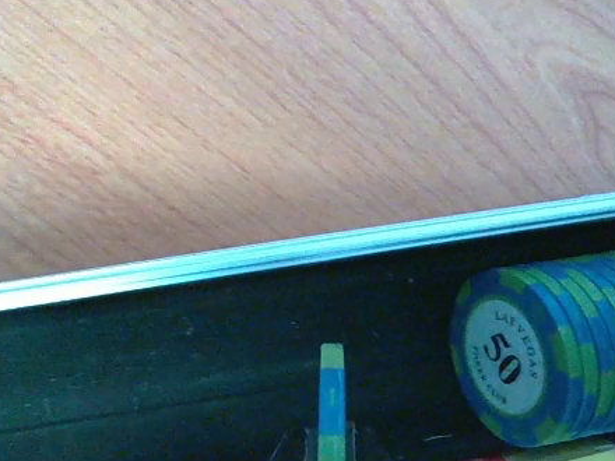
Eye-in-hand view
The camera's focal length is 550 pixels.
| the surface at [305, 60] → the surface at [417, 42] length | 1.2 inches. |
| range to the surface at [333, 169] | 5.5 inches. |
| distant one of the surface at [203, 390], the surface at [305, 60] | The surface at [305, 60]. |
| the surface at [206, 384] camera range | 4.7 inches. |
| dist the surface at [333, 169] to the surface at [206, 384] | 2.4 inches. |
